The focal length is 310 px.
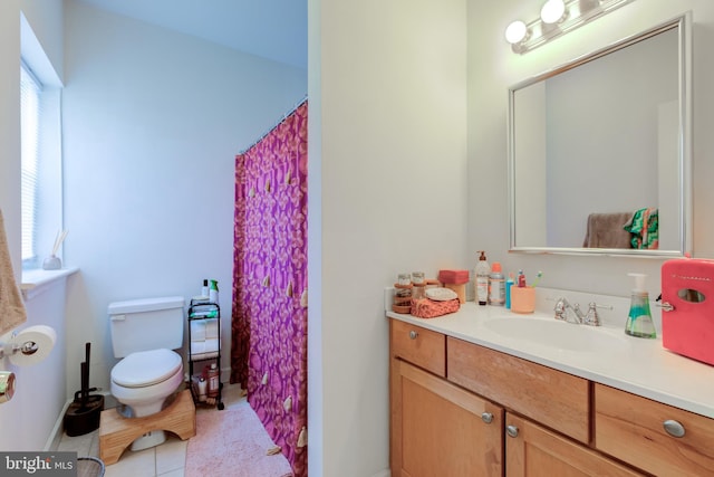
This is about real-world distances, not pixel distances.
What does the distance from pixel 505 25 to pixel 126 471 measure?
2958 millimetres

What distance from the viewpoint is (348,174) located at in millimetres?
1369

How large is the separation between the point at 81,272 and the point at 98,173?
0.68 metres

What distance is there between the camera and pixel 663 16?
110cm

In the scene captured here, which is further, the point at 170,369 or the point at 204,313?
the point at 204,313

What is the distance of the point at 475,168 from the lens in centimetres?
172

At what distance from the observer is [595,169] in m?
1.28

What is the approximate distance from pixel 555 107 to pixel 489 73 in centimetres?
42

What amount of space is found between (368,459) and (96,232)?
88.0 inches

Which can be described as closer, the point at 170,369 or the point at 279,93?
the point at 170,369

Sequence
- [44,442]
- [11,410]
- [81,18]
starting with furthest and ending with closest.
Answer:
[81,18] → [44,442] → [11,410]

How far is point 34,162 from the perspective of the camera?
1.90 m

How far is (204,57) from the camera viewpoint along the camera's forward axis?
8.23ft

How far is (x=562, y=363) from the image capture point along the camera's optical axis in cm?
84

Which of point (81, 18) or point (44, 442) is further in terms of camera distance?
point (81, 18)

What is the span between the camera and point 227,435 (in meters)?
1.90

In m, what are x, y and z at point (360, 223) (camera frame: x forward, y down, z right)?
(1.40, -0.06, 0.02)

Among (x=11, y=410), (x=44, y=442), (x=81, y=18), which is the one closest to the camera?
(x=11, y=410)

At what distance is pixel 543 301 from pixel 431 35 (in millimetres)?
1421

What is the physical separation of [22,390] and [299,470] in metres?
1.26

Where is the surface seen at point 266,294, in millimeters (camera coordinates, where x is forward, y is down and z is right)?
(2025, 360, -586)

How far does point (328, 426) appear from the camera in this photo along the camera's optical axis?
4.36 ft

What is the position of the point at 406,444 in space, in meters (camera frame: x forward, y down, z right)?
(1.36, 0.89, 0.22)
